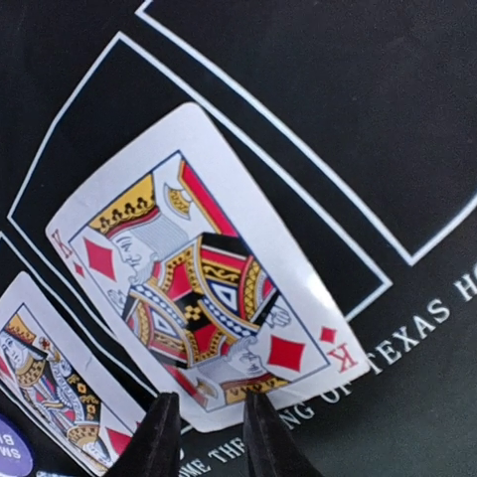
[request] Estimate the distance from the fingertips to the top card at (170, 238). I need it in inches. A rough figure will do.
[reply] 2 in
